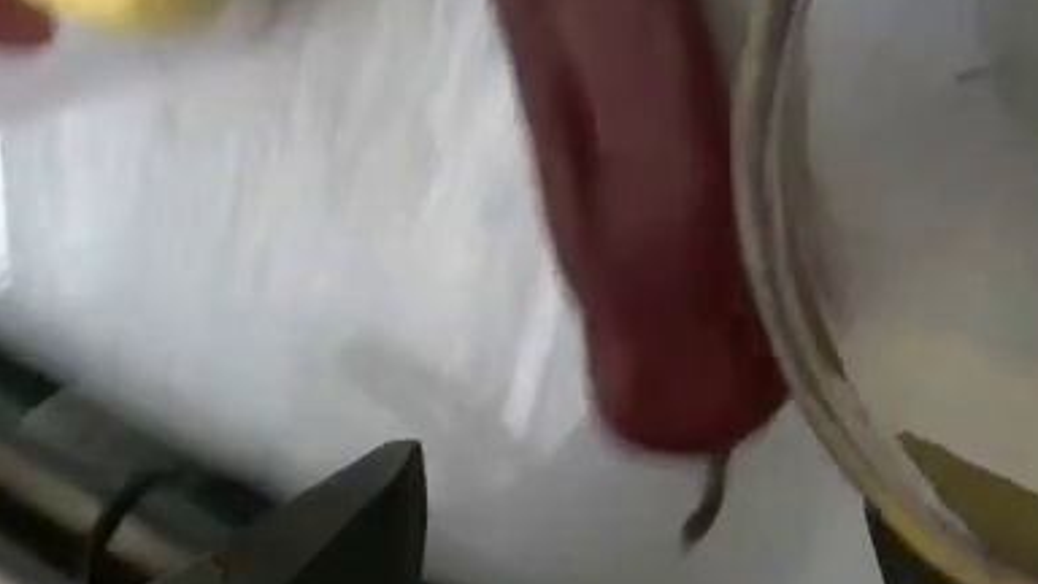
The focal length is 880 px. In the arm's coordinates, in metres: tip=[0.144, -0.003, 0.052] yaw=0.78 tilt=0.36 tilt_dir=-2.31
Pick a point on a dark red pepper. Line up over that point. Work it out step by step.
Dark red pepper: pixel (625, 106)
Where the gripper would land: (704, 382)
Offset right in the picture: about -0.014 m
Offset up in the picture: about 0.042 m
Picture right, in the arm's axes = (cos(yaw), sin(yaw)) = (cos(0.78), sin(0.78)) = (0.711, 0.703)
Picture up, in the arm's axes = (-sin(yaw), cos(yaw)) = (-0.703, 0.711)
Move = offset right * picture right + offset up * picture up = -0.014 * (0.711, 0.703) + 0.042 * (-0.703, 0.711) = (-0.039, 0.020) m
New position = tip + move = (0.144, -0.003) + (-0.039, 0.020) = (0.105, 0.017) m
Length of the move = sqrt((-0.039)^2 + 0.020^2) = 0.044 m
Lined up to begin with (within 0.02 m)? 0.044 >= 0.02, so no
